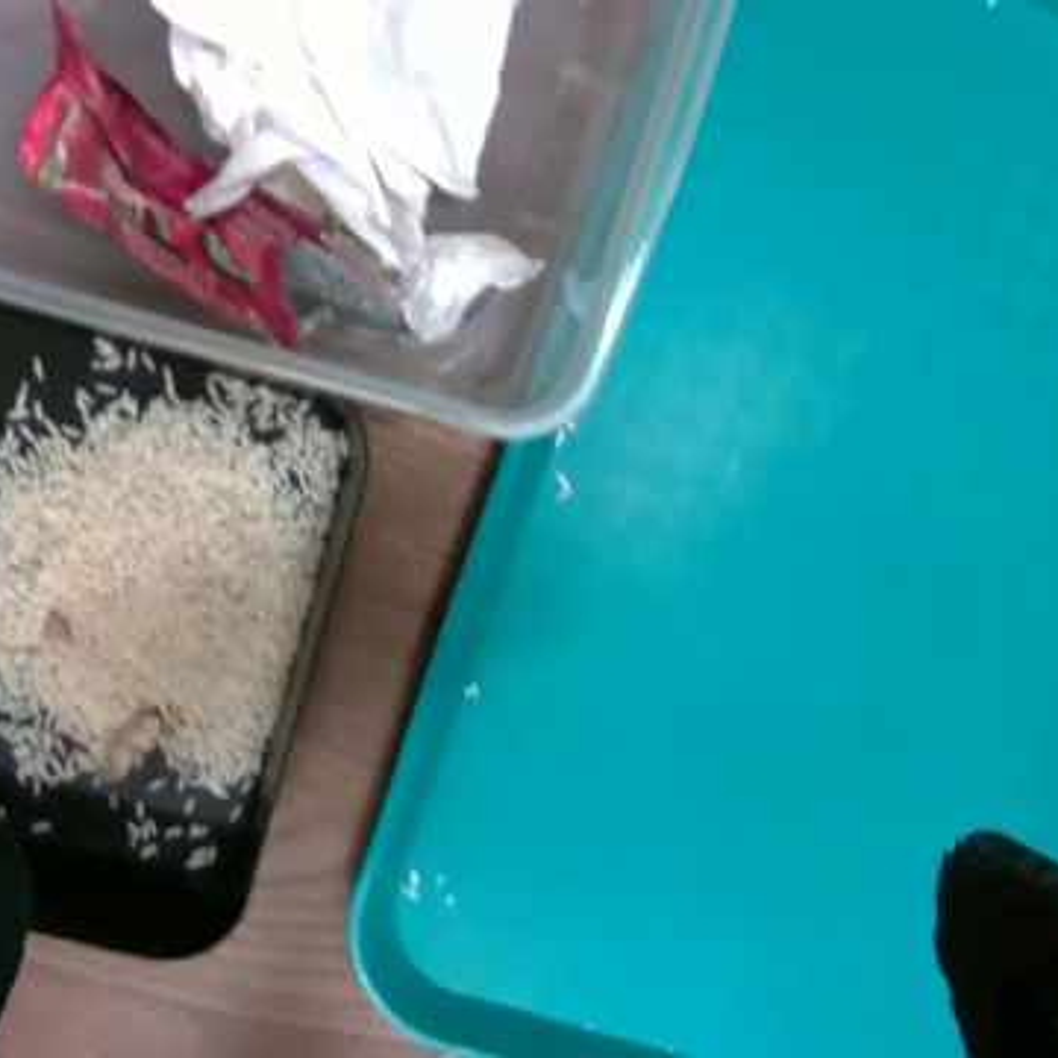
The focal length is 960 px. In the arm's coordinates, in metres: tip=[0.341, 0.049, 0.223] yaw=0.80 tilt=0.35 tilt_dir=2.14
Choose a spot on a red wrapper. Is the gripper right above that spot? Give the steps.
Red wrapper: pixel (104, 160)
Going straight down, the gripper lands at: (430, 555)
Error right in the picture ≈ -0.088 m
Error up in the picture ≈ 0.112 m
Picture right, in the arm's axes = (cos(yaw), sin(yaw)) = (cos(0.80), sin(0.80)) = (0.697, 0.717)
Picture up, in the arm's axes = (-sin(yaw), cos(yaw)) = (-0.717, 0.697)
Move = error right · picture right + error up · picture up = -0.088 · (0.697, 0.717) + 0.112 · (-0.717, 0.697) = (-0.142, 0.015) m
New position = tip + move = (0.341, 0.049) + (-0.142, 0.015) = (0.199, 0.064) m
Distance to move = √((-0.142)² + 0.015²) = 0.143 m
Lined up (within 0.02 m)? 0.143 ≥ 0.02, so no
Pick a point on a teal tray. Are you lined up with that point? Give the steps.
Teal tray: pixel (918, 577)
Going straight down, the gripper lands at: (430, 555)
Error right in the picture ≈ 0.170 m
Error up in the picture ≈ -0.007 m
Picture right, in the arm's axes = (cos(yaw), sin(yaw)) = (cos(0.80), sin(0.80)) = (0.697, 0.717)
Picture up, in the arm's axes = (-sin(yaw), cos(yaw)) = (-0.717, 0.697)
Move = error right · picture right + error up · picture up = 0.170 · (0.697, 0.717) + (-0.007) · (-0.717, 0.697) = (0.124, 0.117) m
New position = tip + move = (0.341, 0.049) + (0.124, 0.117) = (0.465, 0.166) m
Distance to move = √(0.124² + 0.117²) = 0.170 m
Lined up (within 0.02 m)? 0.170 ≥ 0.02, so no
